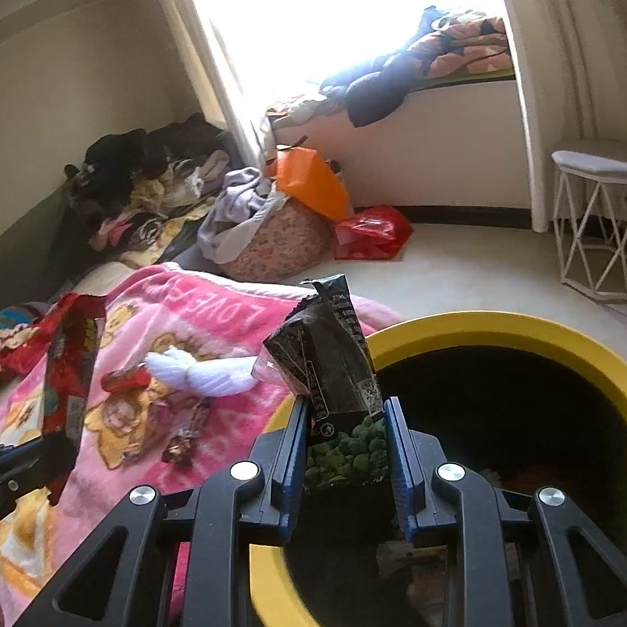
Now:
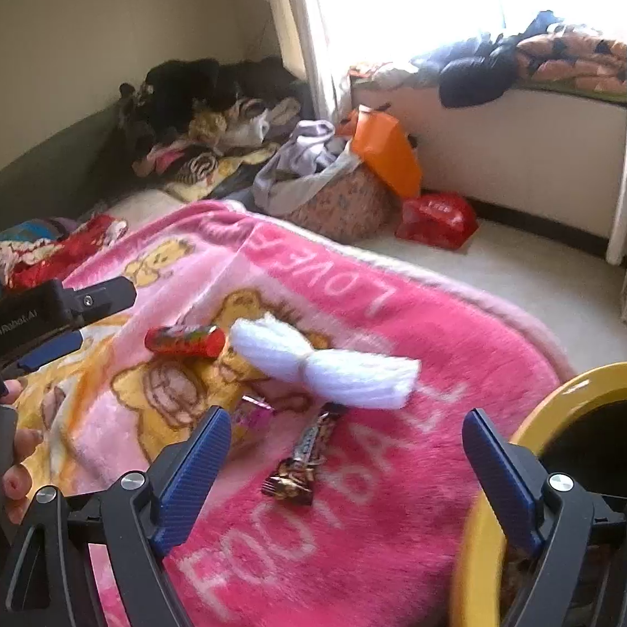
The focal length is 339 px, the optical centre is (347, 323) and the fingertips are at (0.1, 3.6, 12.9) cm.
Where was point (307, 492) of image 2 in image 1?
[188, 456]
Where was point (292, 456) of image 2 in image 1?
[178, 434]
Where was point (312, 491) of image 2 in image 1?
[192, 456]
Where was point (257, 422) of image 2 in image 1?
[162, 418]
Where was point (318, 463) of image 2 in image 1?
[194, 436]
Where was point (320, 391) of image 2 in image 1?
[198, 390]
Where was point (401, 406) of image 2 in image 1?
[248, 389]
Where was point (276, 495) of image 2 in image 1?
[170, 461]
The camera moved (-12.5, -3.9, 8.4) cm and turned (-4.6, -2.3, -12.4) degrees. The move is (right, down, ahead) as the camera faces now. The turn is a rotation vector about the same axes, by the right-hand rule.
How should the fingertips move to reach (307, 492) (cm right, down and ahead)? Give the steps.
Same point in image 1: (188, 456)
Lens distortion: too large to triangulate
Depth by eye ≈ 18.6 cm
Right of the camera ≈ -2.4 cm
Down from the camera ≈ 10.2 cm
From the fingertips = (right, down, depth) - fingertips = (-2.4, 10.2, 18.6) - (0.1, 3.6, 12.9) = (-2.5, 6.6, 5.7) cm
Would closing now pinch that exact spot? no
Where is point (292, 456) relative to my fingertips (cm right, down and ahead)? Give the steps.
Same point in image 1: (178, 434)
Lens distortion: too large to triangulate
Depth by eye ≈ 20.1 cm
Right of the camera ≈ -3.5 cm
Down from the camera ≈ 8.4 cm
From the fingertips = (right, down, depth) - fingertips = (-3.5, 8.4, 20.1) - (0.1, 3.6, 12.9) = (-3.6, 4.8, 7.2) cm
Would closing now pinch that exact spot? no
